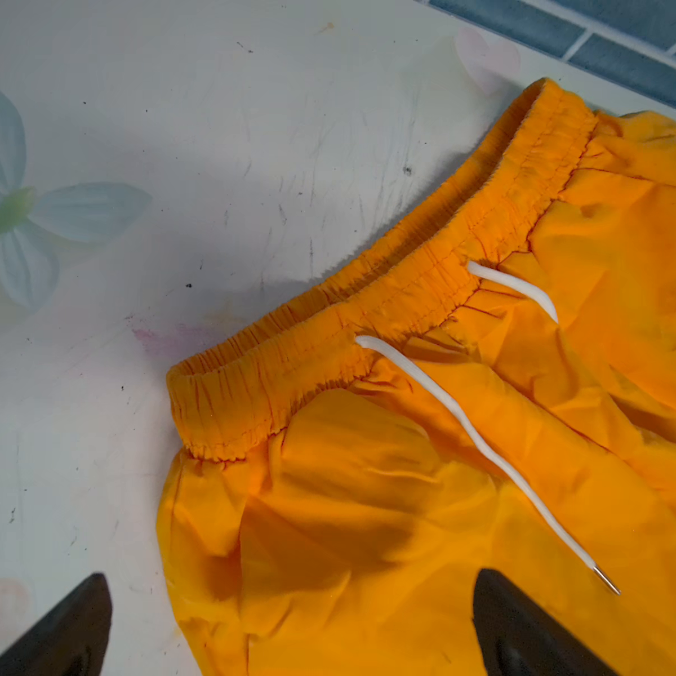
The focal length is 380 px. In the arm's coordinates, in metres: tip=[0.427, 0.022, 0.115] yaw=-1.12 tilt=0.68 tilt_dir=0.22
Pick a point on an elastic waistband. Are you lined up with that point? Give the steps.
Elastic waistband: pixel (348, 345)
Going straight down, the gripper lands at: (253, 520)
Error right in the image ≈ 0.049 m
Error up in the image ≈ 0.080 m
Image right, in the arm's axes = (cos(yaw), sin(yaw)) = (cos(-1.12), sin(-1.12)) = (0.436, -0.900)
Image up, in the arm's axes = (-sin(yaw), cos(yaw)) = (0.900, 0.436)
Move = error right * image right + error up * image up = 0.049 * (0.436, -0.900) + 0.080 * (0.900, 0.436) = (0.093, -0.009) m
New position = tip + move = (0.427, 0.022) + (0.093, -0.009) = (0.520, 0.013) m
Length of the move = sqrt(0.093^2 + (-0.009)^2) = 0.093 m
Lined up (within 0.02 m)? 0.093 >= 0.02, so no
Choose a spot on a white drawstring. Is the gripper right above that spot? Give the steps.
White drawstring: pixel (505, 466)
Going straight down, the gripper lands at: (253, 520)
Error right in the image ≈ 0.134 m
Error up in the image ≈ 0.021 m
Image right, in the arm's axes = (cos(yaw), sin(yaw)) = (cos(-1.12), sin(-1.12)) = (0.436, -0.900)
Image up, in the arm's axes = (-sin(yaw), cos(yaw)) = (0.900, 0.436)
Move = error right * image right + error up * image up = 0.134 * (0.436, -0.900) + 0.021 * (0.900, 0.436) = (0.077, -0.111) m
New position = tip + move = (0.427, 0.022) + (0.077, -0.111) = (0.504, -0.089) m
Length of the move = sqrt(0.077^2 + (-0.111)^2) = 0.135 m
Lined up (within 0.02 m)? 0.135 >= 0.02, so no
